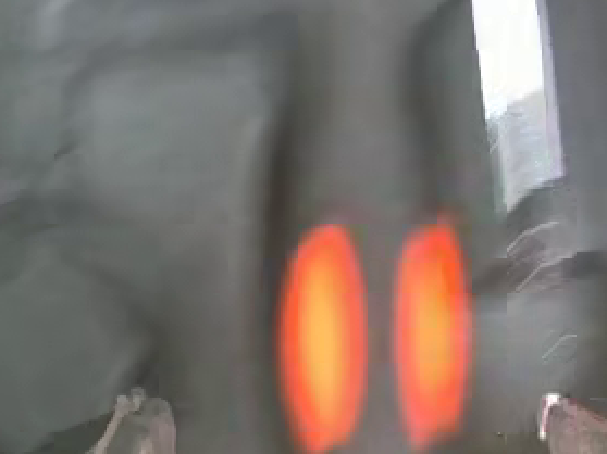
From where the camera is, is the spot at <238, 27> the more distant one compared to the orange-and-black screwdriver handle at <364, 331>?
yes
